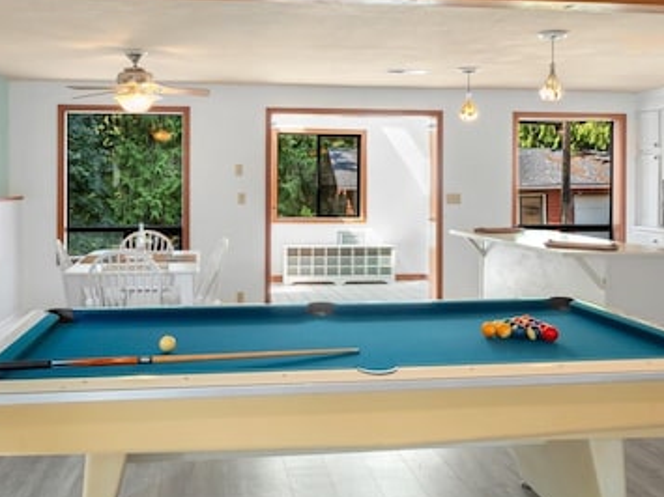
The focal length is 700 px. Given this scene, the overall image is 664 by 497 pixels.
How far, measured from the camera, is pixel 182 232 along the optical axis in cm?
698

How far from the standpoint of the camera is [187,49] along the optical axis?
16.4ft

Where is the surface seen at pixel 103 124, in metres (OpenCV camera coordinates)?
(-2.32, -1.26, 6.99)

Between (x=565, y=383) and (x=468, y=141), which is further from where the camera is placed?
(x=468, y=141)

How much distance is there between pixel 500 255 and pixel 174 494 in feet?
12.4

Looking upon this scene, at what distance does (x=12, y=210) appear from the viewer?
6.37 m

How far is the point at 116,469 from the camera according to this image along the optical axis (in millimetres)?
2245

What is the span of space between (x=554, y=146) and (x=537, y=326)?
635cm

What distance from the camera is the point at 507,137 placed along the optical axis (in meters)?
7.38

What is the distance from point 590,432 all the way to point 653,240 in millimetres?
5452

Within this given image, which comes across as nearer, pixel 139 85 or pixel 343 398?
pixel 343 398

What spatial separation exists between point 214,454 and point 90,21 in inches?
117

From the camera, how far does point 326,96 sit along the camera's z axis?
7.03 m

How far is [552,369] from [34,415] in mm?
1446

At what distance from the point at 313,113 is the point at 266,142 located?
1.86ft

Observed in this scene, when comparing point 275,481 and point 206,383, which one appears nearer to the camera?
point 206,383

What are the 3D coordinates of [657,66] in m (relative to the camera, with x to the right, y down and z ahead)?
(2.67, -1.50, 5.76)

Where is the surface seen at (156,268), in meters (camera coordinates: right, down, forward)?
(-1.15, 0.12, 4.56)

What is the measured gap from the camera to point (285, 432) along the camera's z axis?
6.51 feet

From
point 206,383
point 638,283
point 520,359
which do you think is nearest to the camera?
point 206,383

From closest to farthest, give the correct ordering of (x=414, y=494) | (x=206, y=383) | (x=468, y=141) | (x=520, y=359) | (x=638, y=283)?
(x=206, y=383) < (x=520, y=359) < (x=414, y=494) < (x=638, y=283) < (x=468, y=141)

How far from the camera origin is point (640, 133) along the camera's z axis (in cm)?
755

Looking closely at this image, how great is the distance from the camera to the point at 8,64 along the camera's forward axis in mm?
5569
